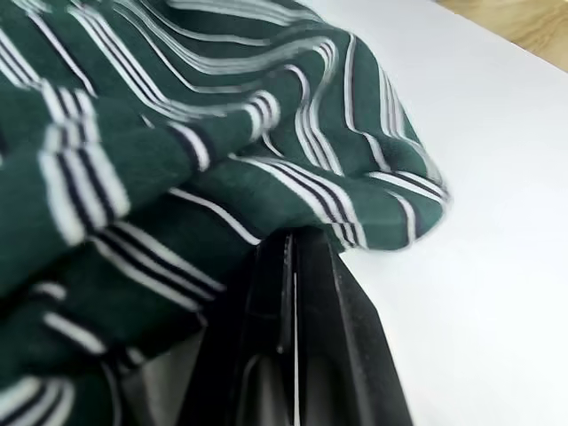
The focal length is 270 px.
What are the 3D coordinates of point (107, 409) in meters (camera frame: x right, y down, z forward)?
(-0.054, 0.056, 0.081)

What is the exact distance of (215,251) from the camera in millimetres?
78

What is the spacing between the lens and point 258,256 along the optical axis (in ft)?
0.220

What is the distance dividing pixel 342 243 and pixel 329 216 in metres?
0.014

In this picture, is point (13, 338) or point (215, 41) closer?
point (13, 338)

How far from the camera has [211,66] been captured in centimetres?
13.8

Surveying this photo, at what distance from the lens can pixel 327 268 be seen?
66 millimetres

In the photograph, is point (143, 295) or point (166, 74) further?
point (166, 74)

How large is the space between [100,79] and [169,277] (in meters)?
0.104

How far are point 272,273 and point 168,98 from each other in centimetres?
10.6

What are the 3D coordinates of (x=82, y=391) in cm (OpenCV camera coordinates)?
(-6.1, 5.0, 8.0)

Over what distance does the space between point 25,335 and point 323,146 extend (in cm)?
11.8

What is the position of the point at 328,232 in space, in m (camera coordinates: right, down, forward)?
(0.013, 0.003, 0.085)

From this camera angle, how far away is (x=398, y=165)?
113 mm

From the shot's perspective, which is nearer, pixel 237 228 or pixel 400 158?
pixel 237 228

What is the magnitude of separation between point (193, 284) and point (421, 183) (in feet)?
0.309

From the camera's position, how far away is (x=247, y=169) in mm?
82

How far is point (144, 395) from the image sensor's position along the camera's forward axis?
0.084 metres

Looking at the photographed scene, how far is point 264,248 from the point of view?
0.069m

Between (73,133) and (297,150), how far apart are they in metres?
0.080

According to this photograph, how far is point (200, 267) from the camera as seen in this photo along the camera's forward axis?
7.7 centimetres
